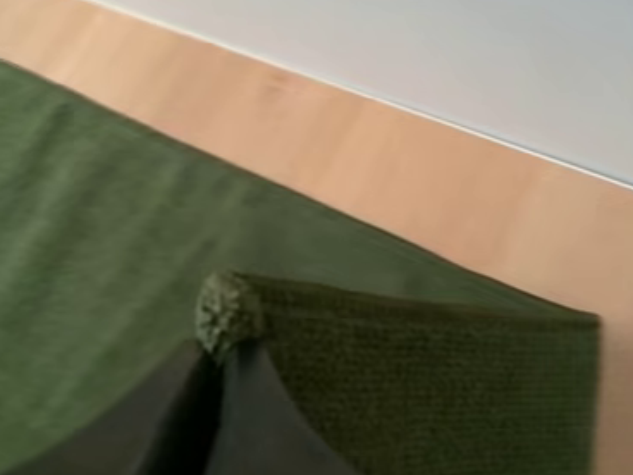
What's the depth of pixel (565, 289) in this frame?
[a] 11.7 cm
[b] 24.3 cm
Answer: [b] 24.3 cm
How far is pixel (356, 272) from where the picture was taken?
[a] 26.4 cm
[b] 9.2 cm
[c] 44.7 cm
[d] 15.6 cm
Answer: [a] 26.4 cm
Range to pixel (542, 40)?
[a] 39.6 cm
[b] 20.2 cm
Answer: [b] 20.2 cm
